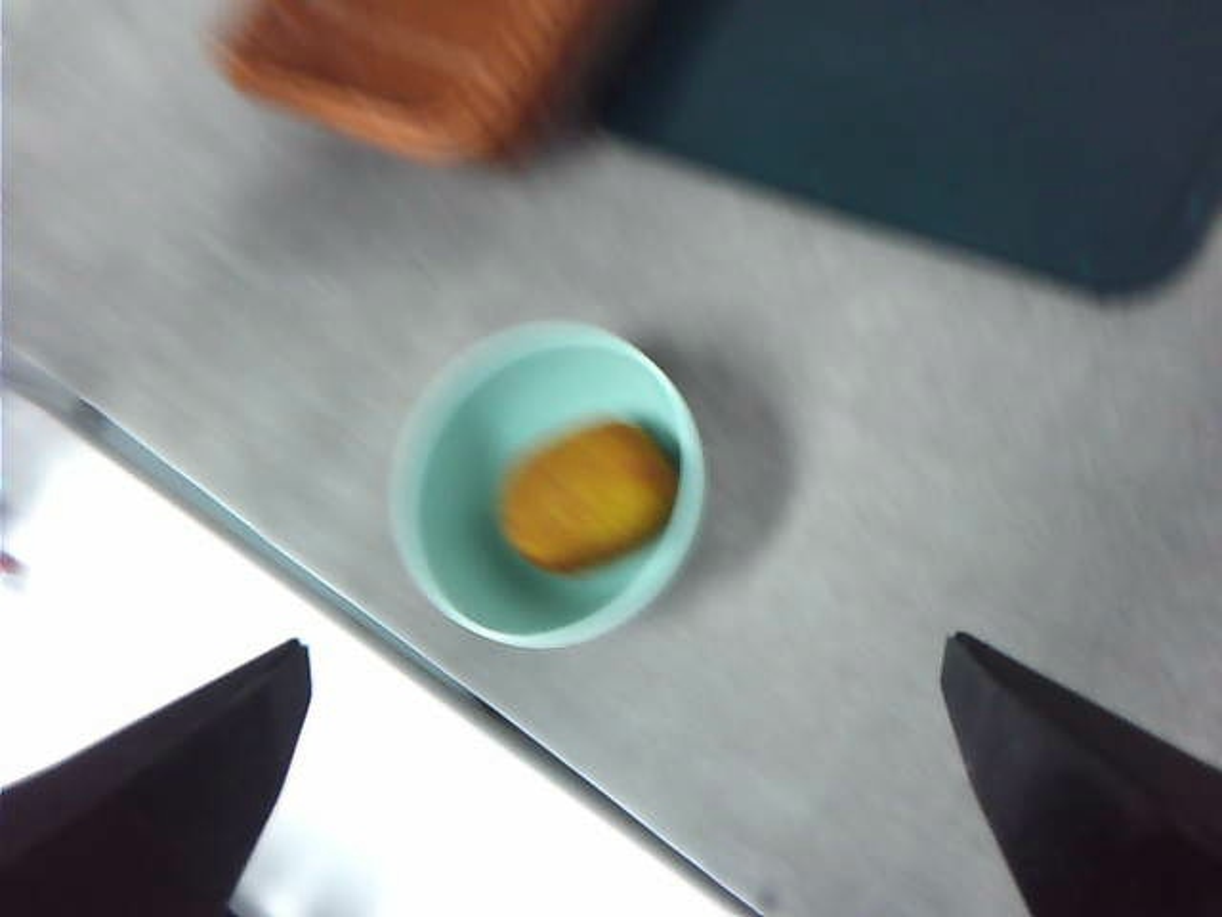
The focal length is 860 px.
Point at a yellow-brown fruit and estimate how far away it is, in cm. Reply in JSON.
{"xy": [589, 493], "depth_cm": 31.7}
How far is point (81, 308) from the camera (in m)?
0.508
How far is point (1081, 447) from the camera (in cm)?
30.5
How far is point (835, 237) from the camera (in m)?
0.357
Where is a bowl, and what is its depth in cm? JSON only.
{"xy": [443, 480], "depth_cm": 34.4}
